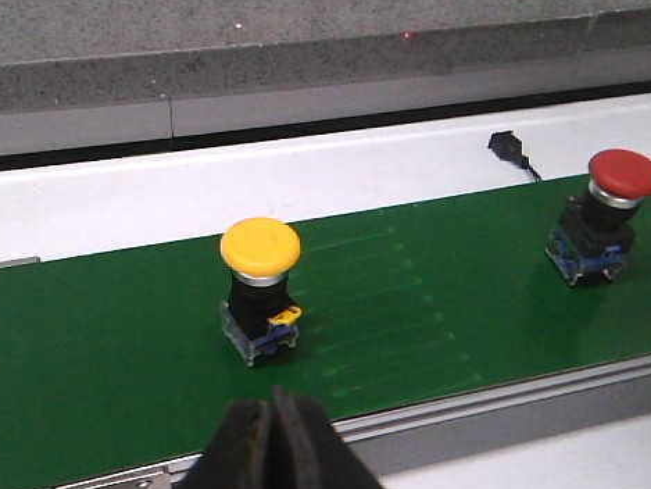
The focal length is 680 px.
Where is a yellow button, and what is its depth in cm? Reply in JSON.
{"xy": [261, 247], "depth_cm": 31.3}
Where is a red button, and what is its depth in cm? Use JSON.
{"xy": [622, 172], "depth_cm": 35.7}
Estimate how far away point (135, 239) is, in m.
0.522
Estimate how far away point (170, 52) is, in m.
0.523
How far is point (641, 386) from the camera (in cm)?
40.1
